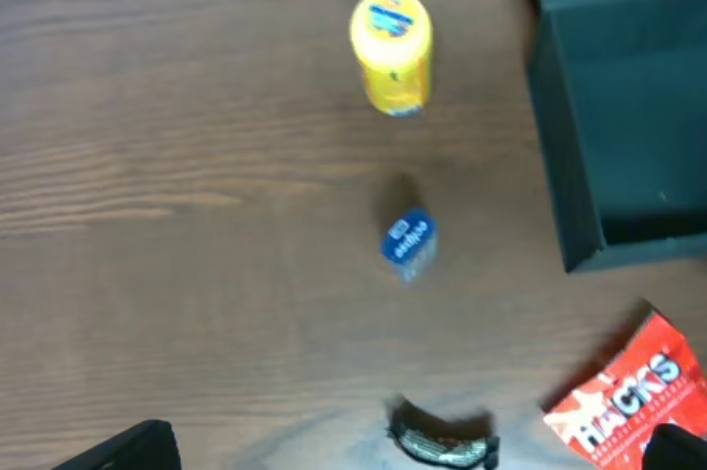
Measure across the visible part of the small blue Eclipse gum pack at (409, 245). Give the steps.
Real size ≈ 3.9 cm
Edges: (390, 262), (435, 224)
Size in the image = √((435 − 390)² + (262 − 224)²) = 59 px
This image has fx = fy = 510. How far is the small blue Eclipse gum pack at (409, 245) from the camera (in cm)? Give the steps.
Distance from the camera = focal length × real size / size in the image = 510 × 3.9 / 59 = 33.7 cm
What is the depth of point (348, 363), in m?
0.40
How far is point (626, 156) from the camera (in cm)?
41.1
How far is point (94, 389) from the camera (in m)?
0.40
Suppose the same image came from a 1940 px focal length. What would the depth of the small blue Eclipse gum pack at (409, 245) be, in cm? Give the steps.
Distance from the camera = focal length × real size / size in the image = 1940 × 3.9 / 59 = 128.2 cm
